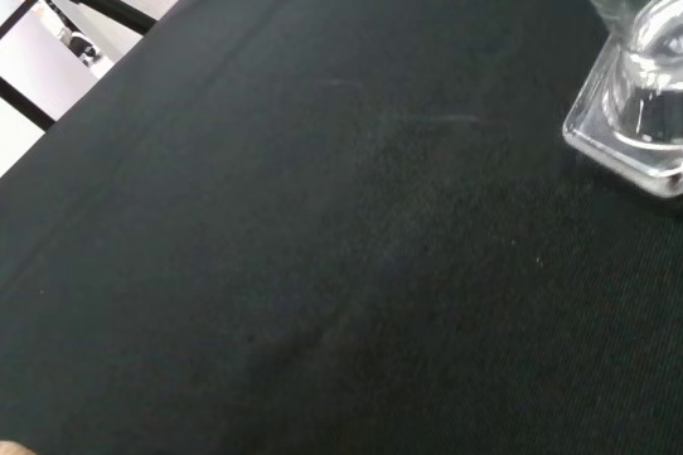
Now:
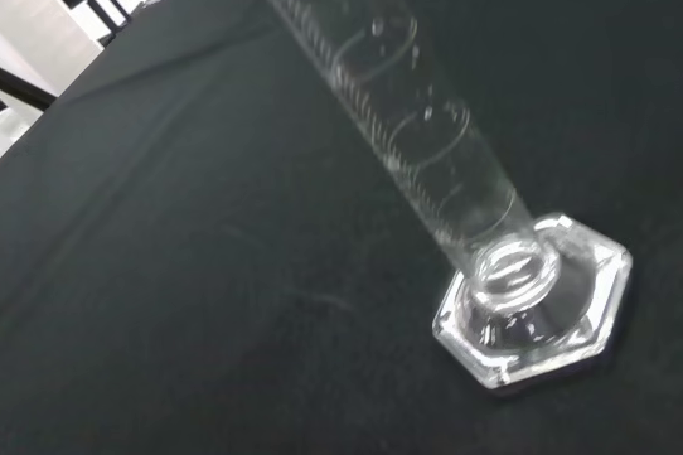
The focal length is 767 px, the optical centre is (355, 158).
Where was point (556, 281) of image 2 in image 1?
out of view
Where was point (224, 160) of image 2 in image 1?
[323, 23]
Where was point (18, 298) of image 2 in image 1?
[102, 185]
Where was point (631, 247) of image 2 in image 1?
out of view
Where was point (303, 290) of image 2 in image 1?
[414, 116]
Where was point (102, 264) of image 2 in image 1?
[187, 139]
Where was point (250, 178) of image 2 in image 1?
[351, 31]
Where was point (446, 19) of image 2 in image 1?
out of view
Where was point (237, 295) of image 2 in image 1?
[333, 137]
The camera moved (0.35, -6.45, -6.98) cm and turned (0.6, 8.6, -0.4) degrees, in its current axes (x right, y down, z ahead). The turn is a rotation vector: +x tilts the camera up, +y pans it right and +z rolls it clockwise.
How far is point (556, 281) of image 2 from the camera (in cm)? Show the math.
Same point in image 1: out of view, so can't triangulate
Depth by eye ~ 23.3 cm
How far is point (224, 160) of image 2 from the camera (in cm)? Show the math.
Same point in image 1: (323, 23)
Lens distortion: small
Corrected for the turn = (323, 23) rotated by (-0.6, -8.6, 0.4) degrees = (207, 28)
Disparity in y = 28 - 160 = -132 px
Pixels from centre = 28 - 158 = -130 px
Depth = (focal length * move down - pixels from centre * move ahead) / disparity = (767 * (-6.45) - (-130) * (-6.98)) / (-132) = (-4947.15 - 907.4) / (-132) = -5854.55 / (-132) = 44.4 cm
